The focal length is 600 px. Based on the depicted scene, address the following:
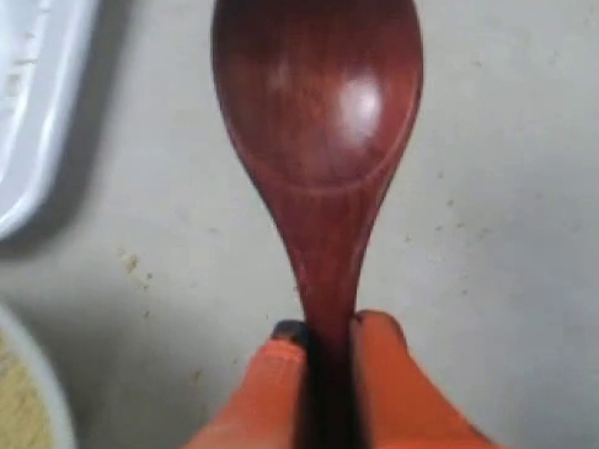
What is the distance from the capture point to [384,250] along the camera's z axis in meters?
0.195

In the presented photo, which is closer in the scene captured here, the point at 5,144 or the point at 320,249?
the point at 320,249

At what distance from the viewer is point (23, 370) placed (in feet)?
0.497

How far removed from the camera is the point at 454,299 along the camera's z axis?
195mm

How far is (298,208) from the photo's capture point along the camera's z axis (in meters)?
0.104

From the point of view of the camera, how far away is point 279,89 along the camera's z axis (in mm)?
104

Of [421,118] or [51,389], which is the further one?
[421,118]

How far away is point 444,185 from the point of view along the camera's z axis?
19.4 centimetres

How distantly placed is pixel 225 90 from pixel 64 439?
91mm

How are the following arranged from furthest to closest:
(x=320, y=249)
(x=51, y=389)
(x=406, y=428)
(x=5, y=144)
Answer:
(x=5, y=144) → (x=51, y=389) → (x=320, y=249) → (x=406, y=428)

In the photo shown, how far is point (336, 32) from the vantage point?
0.334 ft

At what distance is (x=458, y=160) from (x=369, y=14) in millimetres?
102

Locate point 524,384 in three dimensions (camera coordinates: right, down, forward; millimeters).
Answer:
(72, 51, 195)

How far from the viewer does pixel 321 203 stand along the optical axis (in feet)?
0.339

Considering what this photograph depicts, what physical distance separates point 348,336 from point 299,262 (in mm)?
16

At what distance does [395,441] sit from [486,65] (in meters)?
0.150

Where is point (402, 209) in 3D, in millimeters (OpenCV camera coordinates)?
(33, -5, 195)

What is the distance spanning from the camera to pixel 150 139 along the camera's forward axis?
0.642ft

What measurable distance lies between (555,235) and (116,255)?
0.462 ft

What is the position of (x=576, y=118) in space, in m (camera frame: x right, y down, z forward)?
(0.090, -0.034, 0.194)

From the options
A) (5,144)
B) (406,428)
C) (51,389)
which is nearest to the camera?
(406,428)

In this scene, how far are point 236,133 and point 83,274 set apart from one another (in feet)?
0.363
